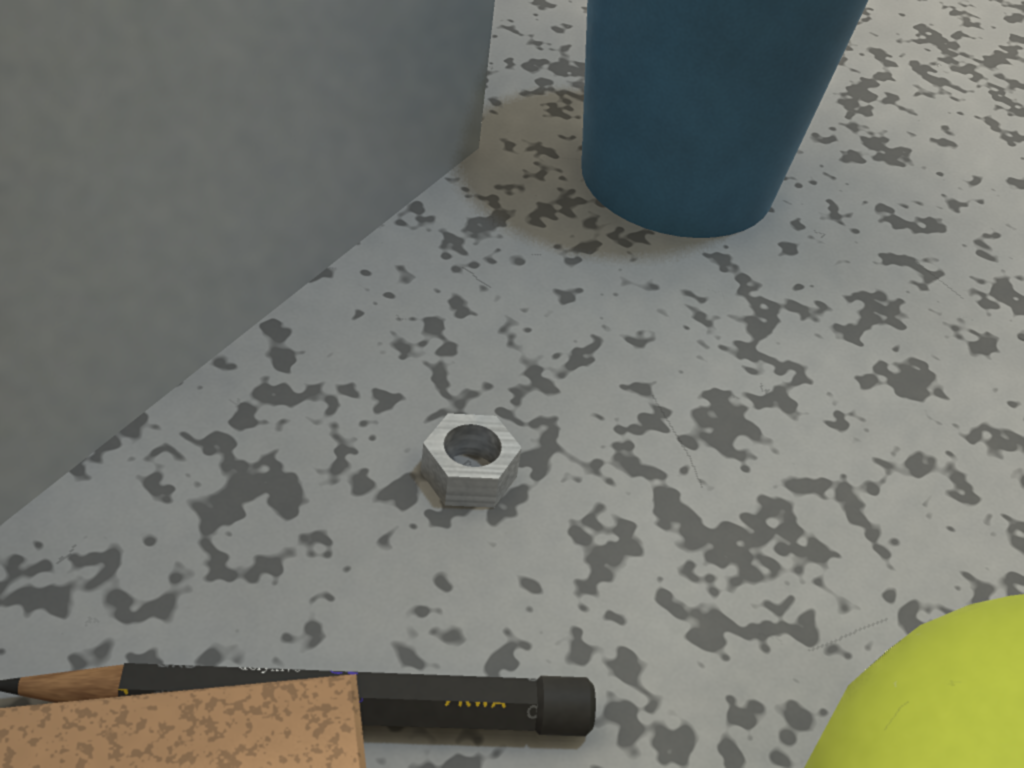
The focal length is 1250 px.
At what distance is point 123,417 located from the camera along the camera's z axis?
237 millimetres

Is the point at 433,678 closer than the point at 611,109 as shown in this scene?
Yes

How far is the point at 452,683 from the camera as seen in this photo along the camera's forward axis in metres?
0.20

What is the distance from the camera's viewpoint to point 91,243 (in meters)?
0.21

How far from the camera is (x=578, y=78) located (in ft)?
1.15

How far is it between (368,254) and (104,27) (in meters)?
0.10

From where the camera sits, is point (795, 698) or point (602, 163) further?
point (602, 163)

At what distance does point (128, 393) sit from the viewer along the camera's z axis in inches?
9.26

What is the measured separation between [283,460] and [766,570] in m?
0.09

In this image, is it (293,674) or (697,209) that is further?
(697,209)

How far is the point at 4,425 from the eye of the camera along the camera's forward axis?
209 millimetres

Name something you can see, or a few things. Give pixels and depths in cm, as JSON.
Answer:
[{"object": "nut", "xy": [471, 442], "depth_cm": 24.1}]

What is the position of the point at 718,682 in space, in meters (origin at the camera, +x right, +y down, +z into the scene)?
(0.035, 0.051, 0.213)

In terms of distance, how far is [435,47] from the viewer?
278 mm

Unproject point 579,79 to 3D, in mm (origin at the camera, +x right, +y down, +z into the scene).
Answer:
(19, -85, 351)

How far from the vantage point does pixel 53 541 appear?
21.8 centimetres

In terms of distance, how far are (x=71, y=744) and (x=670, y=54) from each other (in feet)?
0.62
